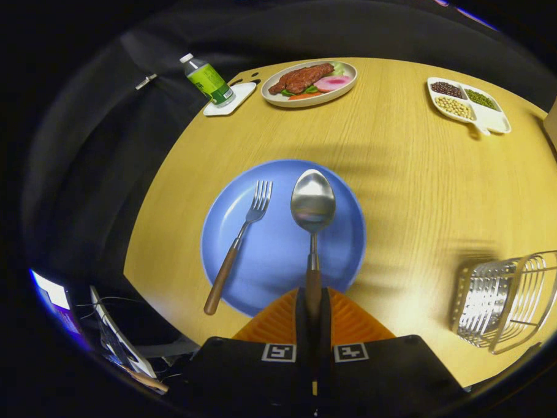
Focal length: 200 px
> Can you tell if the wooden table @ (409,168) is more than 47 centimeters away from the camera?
no
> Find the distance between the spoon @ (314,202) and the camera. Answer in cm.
Roughly 17.2 centimeters from the viewpoint.
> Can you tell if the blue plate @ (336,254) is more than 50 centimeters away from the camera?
no
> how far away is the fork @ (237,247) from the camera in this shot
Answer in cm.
I'd estimate 22.6 centimeters.
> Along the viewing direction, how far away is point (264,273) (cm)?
It's about 21.8 centimeters away.
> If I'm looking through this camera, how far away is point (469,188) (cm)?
Depth: 15.6 centimeters.
